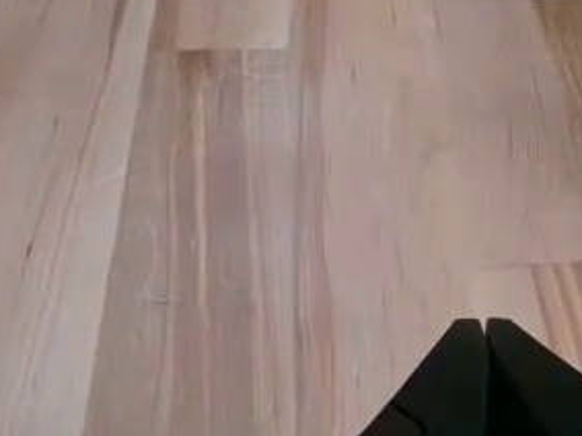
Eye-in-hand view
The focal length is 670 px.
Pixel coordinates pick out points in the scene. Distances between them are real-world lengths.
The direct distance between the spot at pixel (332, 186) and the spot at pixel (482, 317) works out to 6 cm.
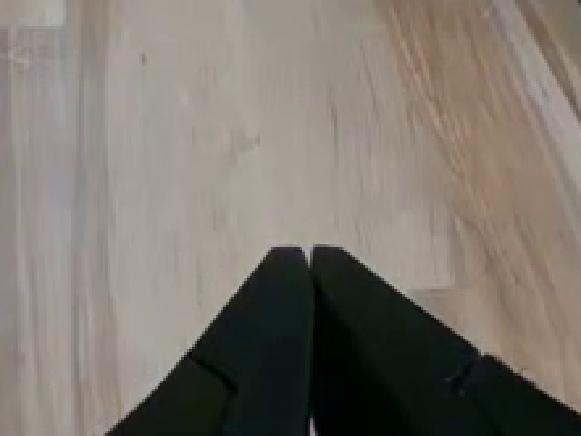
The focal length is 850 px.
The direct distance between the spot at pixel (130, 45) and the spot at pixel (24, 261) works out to 7 cm.
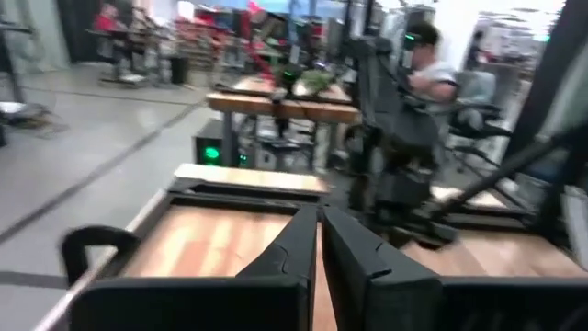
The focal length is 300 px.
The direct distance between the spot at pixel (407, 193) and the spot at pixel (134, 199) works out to 201 cm.
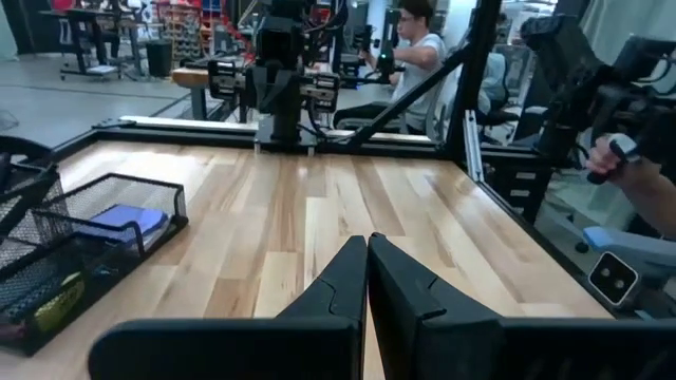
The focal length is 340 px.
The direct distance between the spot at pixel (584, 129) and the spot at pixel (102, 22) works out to 574 cm.
